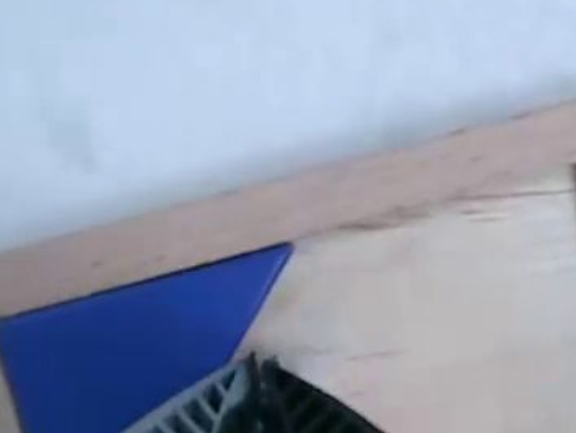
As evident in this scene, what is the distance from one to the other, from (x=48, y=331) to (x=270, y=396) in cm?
4.3

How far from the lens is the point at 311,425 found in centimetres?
10.9

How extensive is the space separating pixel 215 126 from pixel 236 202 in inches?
0.61

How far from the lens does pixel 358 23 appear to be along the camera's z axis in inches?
5.41

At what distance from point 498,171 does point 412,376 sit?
0.141ft

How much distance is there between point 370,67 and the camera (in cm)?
13.8

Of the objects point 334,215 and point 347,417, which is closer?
point 347,417

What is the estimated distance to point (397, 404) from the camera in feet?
0.476

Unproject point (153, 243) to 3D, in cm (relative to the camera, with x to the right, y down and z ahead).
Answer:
(-2.4, 0.5, 13.1)

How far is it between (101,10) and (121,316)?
0.054 metres

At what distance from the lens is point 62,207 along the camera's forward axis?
0.135m

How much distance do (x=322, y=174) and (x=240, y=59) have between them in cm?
2.6

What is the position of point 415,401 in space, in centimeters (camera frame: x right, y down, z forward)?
(2.5, 3.6, 14.5)

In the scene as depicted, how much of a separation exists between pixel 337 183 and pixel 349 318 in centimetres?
2.7

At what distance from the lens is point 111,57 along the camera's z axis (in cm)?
13.3

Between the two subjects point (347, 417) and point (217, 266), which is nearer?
point (347, 417)

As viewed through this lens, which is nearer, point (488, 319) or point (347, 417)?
point (347, 417)

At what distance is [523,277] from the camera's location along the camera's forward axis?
14.3cm

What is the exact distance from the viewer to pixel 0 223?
13.5cm

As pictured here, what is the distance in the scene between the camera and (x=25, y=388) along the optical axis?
5.21 inches

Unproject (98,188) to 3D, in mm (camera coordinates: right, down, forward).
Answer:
(-35, -5, 135)
